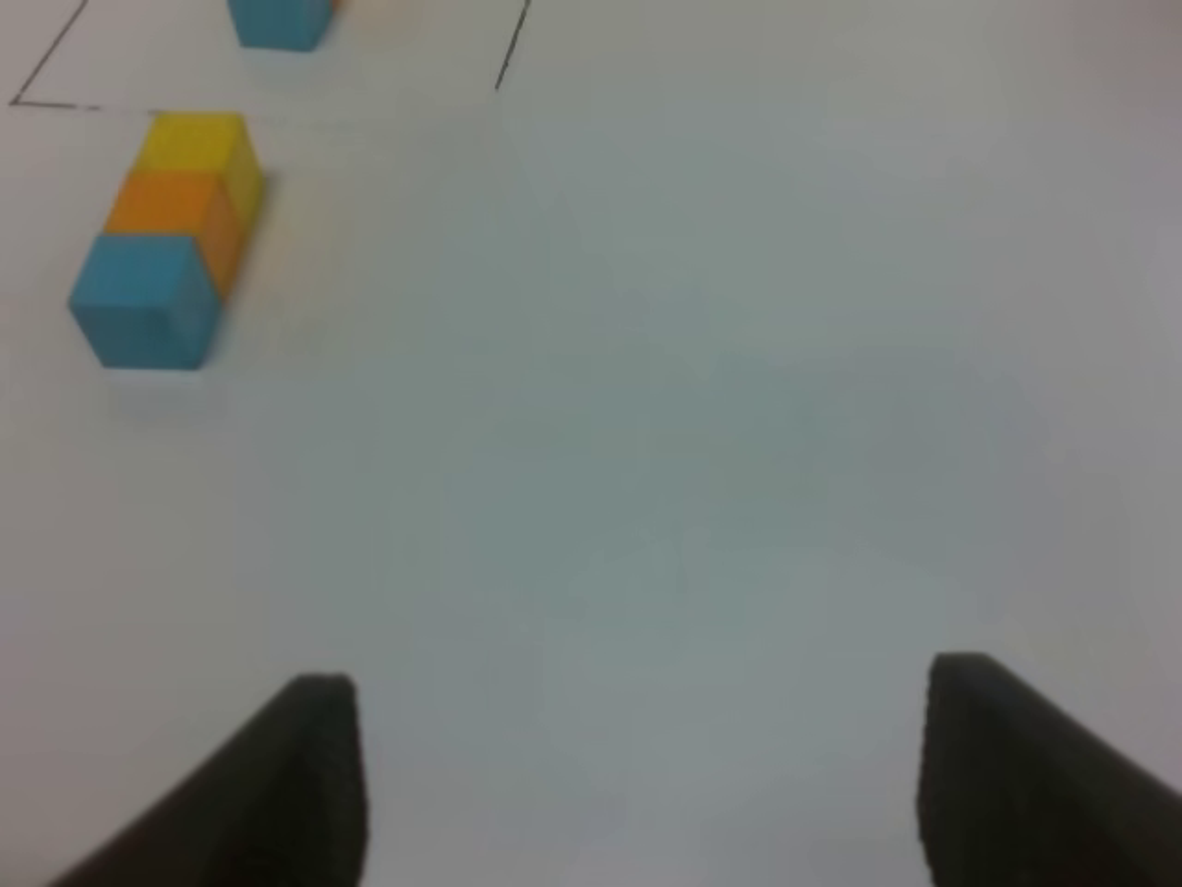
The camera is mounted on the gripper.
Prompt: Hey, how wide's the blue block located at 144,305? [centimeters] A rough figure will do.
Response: 6 cm

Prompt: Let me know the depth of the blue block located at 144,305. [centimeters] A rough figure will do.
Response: 44 cm

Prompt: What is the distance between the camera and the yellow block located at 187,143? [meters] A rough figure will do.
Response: 0.50 m

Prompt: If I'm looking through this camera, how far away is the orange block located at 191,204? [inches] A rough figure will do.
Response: 19 in

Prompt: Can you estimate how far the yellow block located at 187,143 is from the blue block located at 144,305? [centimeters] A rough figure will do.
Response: 10 cm

